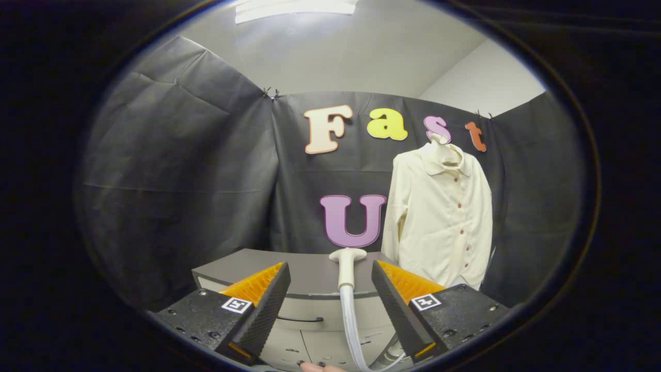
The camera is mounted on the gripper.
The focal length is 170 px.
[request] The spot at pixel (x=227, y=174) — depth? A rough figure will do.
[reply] Along the camera's viewing axis, the spot at pixel (x=227, y=174) is 22 inches out.
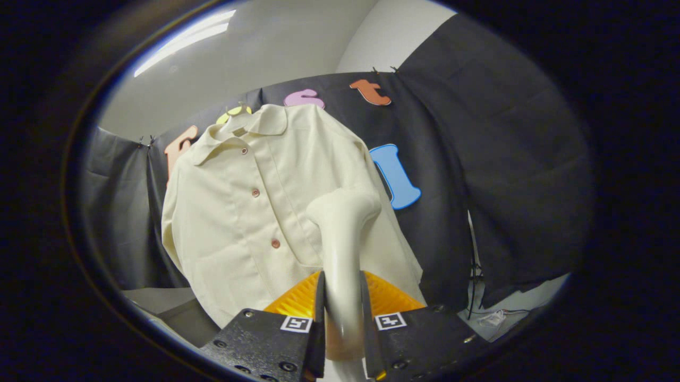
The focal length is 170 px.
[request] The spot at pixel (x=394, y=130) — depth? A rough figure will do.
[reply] Along the camera's viewing axis, the spot at pixel (x=394, y=130) is 30 inches out.
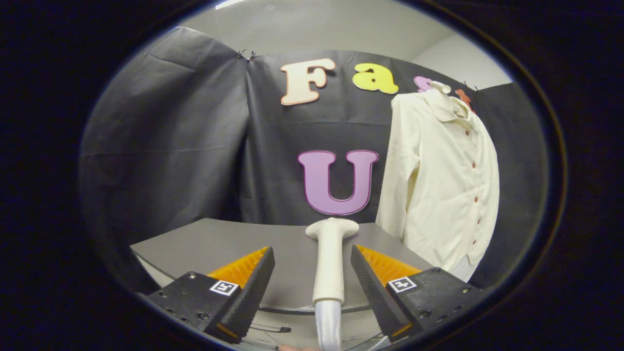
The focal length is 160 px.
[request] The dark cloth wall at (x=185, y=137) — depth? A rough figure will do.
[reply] Along the camera's viewing axis, the dark cloth wall at (x=185, y=137) is 15 inches out.
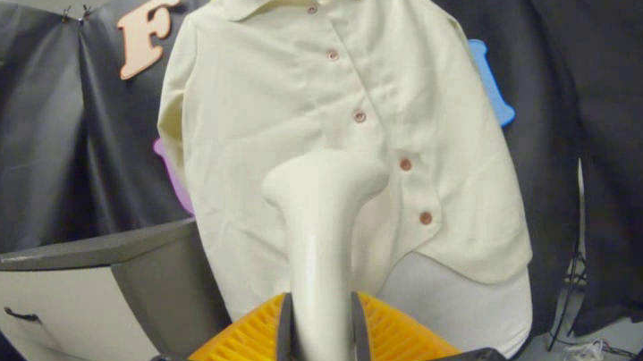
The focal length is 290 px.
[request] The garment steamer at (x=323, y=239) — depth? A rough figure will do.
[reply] Along the camera's viewing axis, the garment steamer at (x=323, y=239) is 6 inches out.
